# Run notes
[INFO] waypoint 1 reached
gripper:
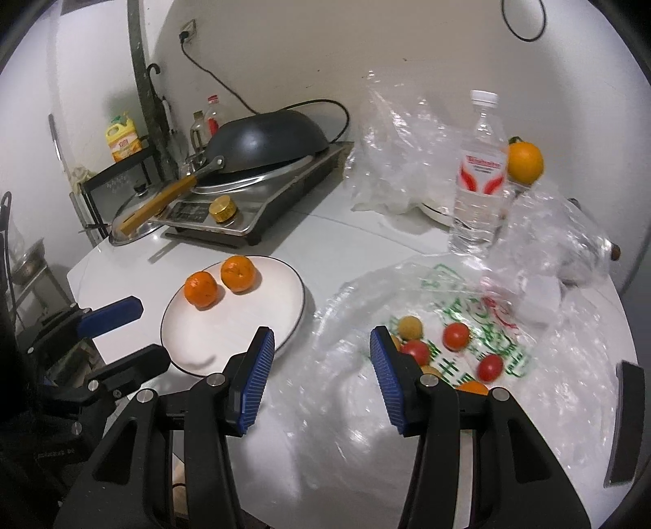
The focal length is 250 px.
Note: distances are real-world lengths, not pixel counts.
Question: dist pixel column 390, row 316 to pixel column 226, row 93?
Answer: Approx. 0.855 m

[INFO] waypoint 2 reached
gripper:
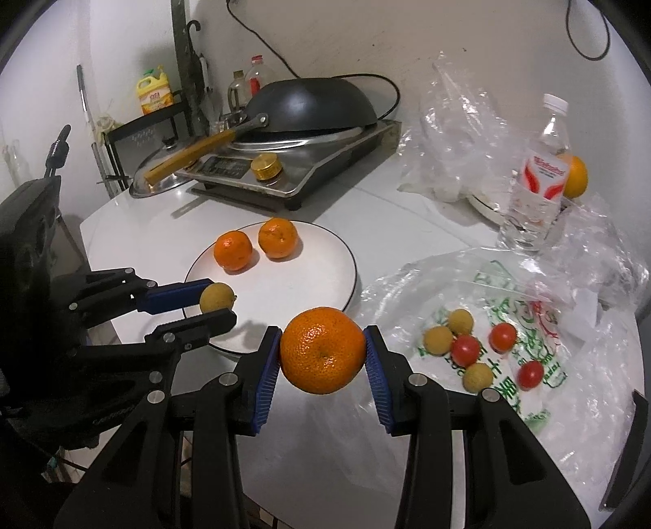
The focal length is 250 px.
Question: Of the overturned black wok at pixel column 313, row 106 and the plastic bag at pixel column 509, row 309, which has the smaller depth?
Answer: The plastic bag

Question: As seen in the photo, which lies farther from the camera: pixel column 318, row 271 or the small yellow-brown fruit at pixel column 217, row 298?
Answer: Pixel column 318, row 271

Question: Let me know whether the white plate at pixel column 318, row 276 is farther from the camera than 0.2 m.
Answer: Yep

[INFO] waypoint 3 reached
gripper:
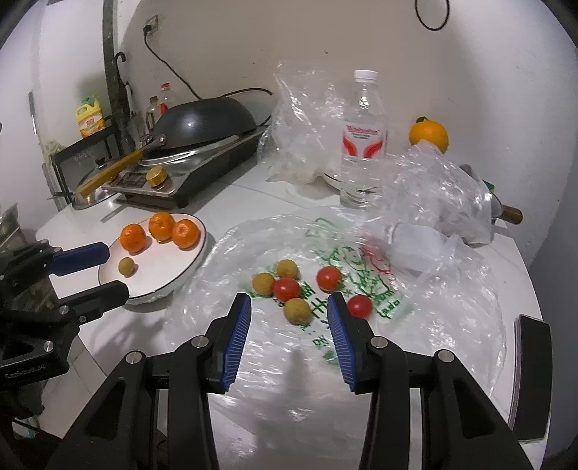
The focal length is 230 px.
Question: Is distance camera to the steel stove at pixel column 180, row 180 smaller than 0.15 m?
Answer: Nope

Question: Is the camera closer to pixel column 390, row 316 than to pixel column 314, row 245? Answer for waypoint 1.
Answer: Yep

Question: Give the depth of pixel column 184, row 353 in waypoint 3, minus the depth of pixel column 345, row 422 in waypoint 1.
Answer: -0.113 m

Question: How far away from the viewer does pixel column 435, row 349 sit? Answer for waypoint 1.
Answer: Approx. 0.220 m

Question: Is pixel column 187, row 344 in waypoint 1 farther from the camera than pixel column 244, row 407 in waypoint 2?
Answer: Yep

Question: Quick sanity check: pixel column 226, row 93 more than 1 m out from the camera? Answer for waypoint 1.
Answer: Nope

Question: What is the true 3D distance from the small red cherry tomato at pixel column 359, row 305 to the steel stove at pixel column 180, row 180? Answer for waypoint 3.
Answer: Approx. 0.336 m

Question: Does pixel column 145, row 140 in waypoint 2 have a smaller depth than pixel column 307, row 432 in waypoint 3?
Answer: Nope

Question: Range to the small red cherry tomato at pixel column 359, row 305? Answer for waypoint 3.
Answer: Approx. 0.206 m

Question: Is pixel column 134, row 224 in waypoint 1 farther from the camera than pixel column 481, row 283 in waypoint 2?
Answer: Yep

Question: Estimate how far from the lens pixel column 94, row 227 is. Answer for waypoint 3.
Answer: Approx. 0.402 m

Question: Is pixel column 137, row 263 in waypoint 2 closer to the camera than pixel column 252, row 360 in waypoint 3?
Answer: Nope

